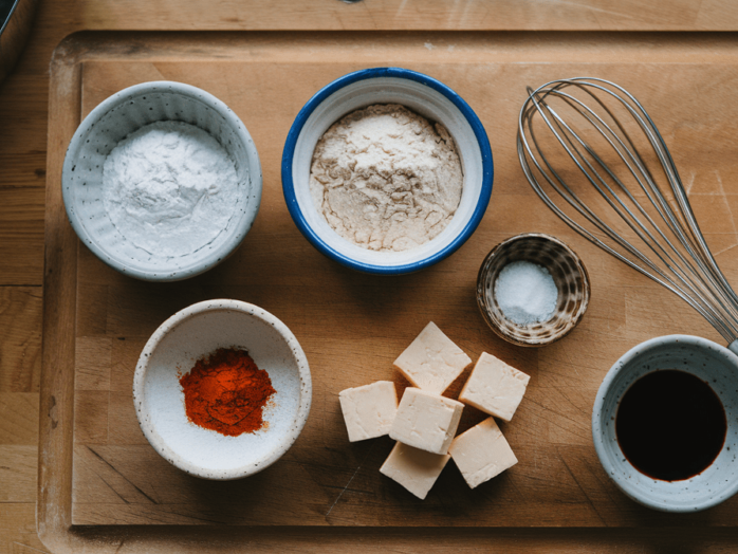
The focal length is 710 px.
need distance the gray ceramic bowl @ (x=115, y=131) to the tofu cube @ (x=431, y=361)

19.5 cm

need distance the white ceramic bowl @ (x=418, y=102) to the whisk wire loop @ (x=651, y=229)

14.2 cm

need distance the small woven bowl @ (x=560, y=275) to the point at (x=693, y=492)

12.1 cm

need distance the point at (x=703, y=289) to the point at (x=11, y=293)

36.9 cm

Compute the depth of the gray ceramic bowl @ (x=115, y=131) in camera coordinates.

35.1 cm

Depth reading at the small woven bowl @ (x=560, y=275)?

36.2 cm

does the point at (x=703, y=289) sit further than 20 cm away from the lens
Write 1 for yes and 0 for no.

1

